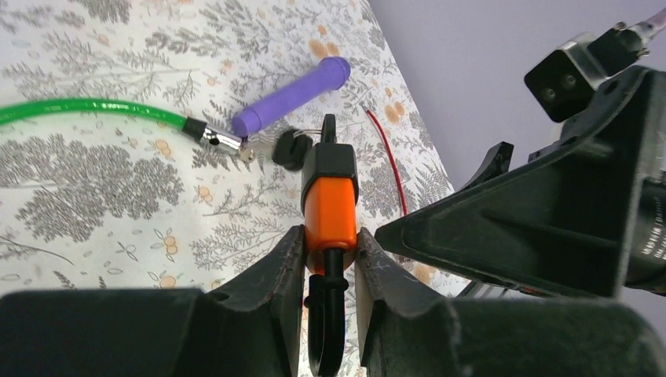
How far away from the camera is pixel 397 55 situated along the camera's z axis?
2.510 feet

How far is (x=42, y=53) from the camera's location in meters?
0.286

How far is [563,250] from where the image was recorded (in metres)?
0.137

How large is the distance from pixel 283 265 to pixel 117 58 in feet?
1.116

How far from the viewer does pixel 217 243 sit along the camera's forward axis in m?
0.330

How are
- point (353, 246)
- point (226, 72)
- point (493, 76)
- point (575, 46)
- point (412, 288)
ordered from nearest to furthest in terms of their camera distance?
point (412, 288) → point (353, 246) → point (575, 46) → point (226, 72) → point (493, 76)

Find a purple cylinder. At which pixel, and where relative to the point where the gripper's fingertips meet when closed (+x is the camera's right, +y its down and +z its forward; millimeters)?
(292,97), offset (-52, -140, 284)

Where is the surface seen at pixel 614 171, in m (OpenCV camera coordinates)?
(0.115, -0.008, 0.137)

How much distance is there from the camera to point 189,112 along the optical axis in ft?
1.183

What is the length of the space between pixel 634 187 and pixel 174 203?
32.5cm

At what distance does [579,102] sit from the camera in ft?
0.678

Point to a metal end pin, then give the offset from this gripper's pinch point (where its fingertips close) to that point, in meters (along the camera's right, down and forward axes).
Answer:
[221,139], offset (-0.116, -0.074, 0.203)

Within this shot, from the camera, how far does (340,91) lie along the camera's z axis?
55.8cm

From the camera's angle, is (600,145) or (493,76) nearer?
(600,145)

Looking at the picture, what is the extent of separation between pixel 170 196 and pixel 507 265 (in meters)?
0.288

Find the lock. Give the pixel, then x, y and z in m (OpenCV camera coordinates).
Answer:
(331, 206), at (-0.001, 0.006, 0.126)

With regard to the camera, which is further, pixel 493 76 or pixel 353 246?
pixel 493 76

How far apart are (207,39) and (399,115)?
37.9 cm

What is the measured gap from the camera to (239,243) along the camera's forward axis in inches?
13.63

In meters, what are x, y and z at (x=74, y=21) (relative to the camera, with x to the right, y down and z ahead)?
(-0.244, -0.160, 0.313)
